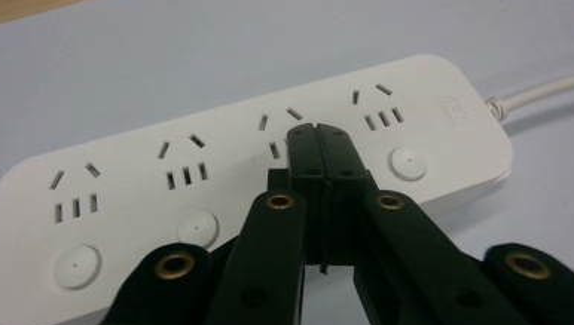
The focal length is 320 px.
**Question:** Point column 198, row 135 is it farther from camera than point column 23, row 86?
**Answer:** no

**Question:** Range to the white power strip seen at column 222, row 181?
**Answer:** It's 12.5 cm away.

**Question:** What's the camera depth reading for point column 567, row 135?
**Answer:** Roughly 16.9 cm from the viewpoint.

**Question:** Of point column 321, row 112 and point column 91, row 319, which lies nearer to the camera?
**Answer:** That's point column 91, row 319.

**Question:** how far away is point column 536, row 33 from the camera in this shot
**Answer:** 20.3 cm.

**Question:** Check: point column 149, row 291 nearer than 2.4 cm to camera?
**Answer:** no

**Question:** I want to know how far point column 91, row 319 is from the white power strip seen at column 222, row 181.
**Answer:** Close to 6.4 cm.

